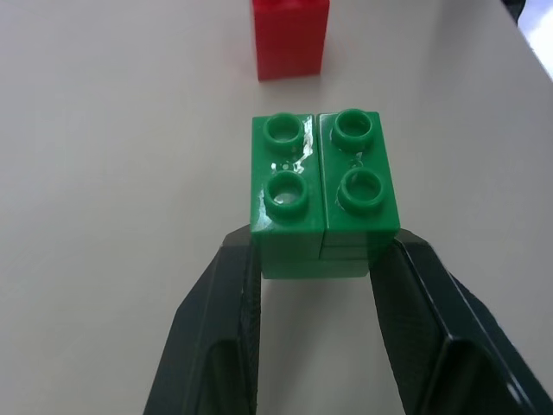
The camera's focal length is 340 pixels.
Pixel (x=320, y=38) has a depth from the camera of 151 mm.
Measured from the camera, pixel (x=341, y=275) is 97 mm away.
The estimated depth of pixel (x=431, y=293) from the camera is 64 mm.
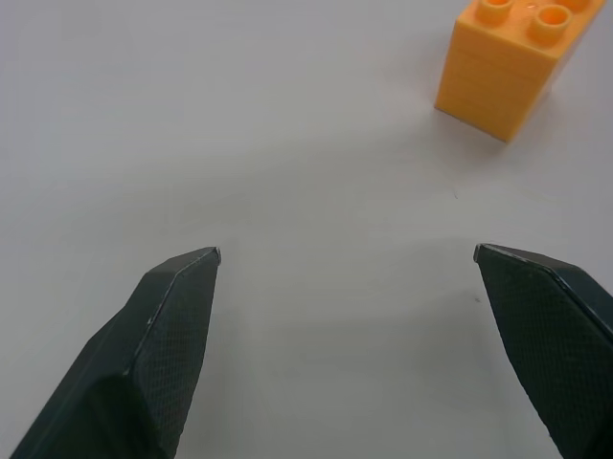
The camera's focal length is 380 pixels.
Pixel (x=188, y=277) has a depth from the camera of 77 mm.
Measured from the camera, pixel (x=502, y=18) is 101 mm away.
The estimated depth of pixel (x=120, y=333) from the camera is 60 mm.
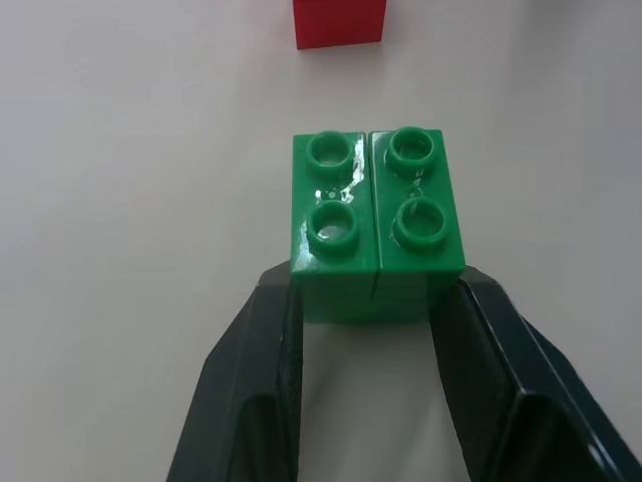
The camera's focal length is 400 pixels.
Pixel (x=401, y=224) has a depth from the camera of 76 mm.
Measured from the camera, pixel (x=428, y=257) is 76 mm away.
The estimated depth of pixel (x=340, y=380) from the camera is 96 mm.
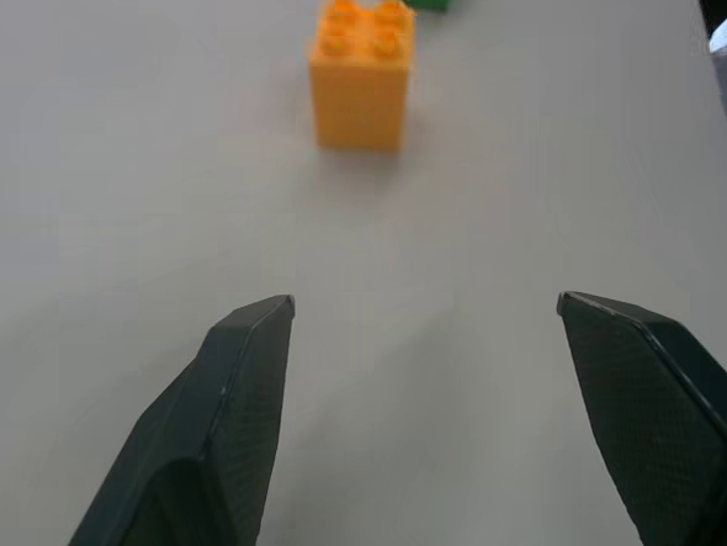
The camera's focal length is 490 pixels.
Pixel (x=619, y=406) has a depth from the camera of 76 mm.
Measured from the camera, pixel (x=335, y=102) is 154 mm away.
The estimated depth of pixel (x=403, y=26) from the camera is 152 mm.
